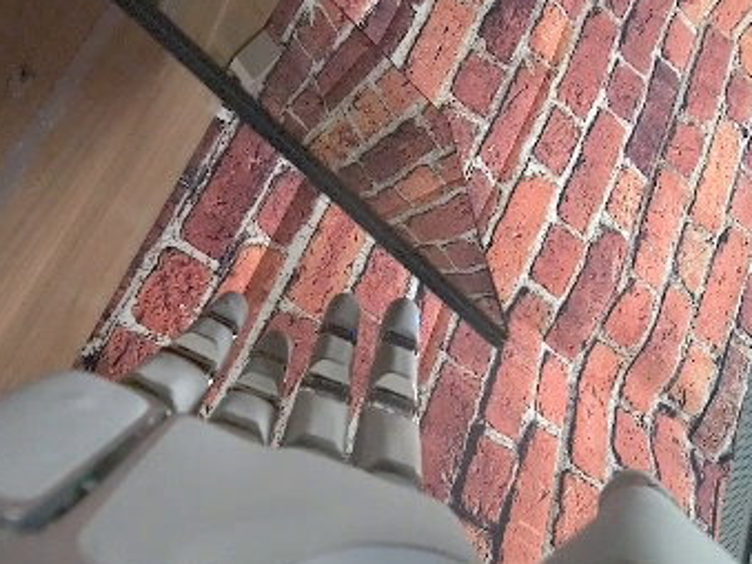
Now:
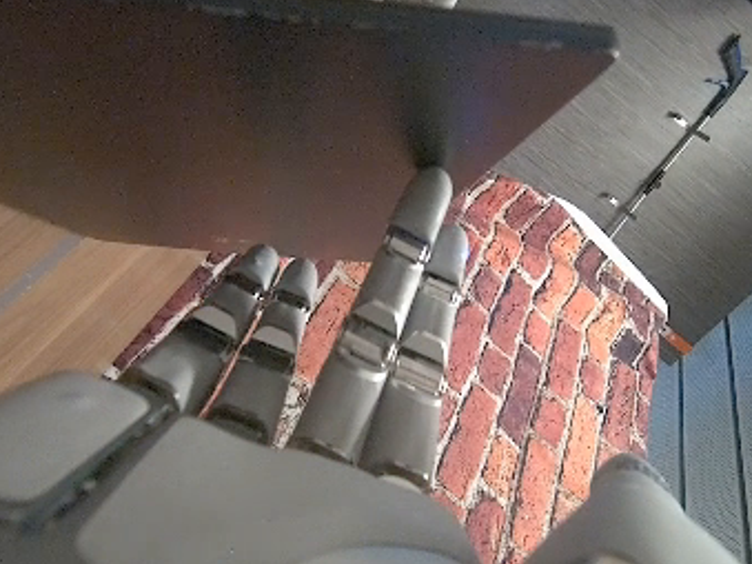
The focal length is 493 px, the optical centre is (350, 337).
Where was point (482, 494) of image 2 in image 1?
[605, 227]
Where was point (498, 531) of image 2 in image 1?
[619, 264]
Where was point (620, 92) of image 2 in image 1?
out of view
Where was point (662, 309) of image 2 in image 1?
out of view
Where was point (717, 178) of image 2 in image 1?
out of view
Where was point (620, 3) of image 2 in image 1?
out of view
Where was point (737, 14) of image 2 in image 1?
out of view
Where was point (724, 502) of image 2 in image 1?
out of view
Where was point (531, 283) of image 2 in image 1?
out of view
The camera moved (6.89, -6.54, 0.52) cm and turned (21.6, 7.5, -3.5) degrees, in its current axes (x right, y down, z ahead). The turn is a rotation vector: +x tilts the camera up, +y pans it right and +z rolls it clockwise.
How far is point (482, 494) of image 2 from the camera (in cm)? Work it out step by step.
In image 1: (605, 227)
Lens distortion: small, but non-square pixels can throw off triangulation
Depth ≈ 74.1 cm
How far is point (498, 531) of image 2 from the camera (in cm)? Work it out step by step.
In image 1: (619, 264)
Lens distortion: small, but non-square pixels can throw off triangulation
Depth ≈ 72.4 cm
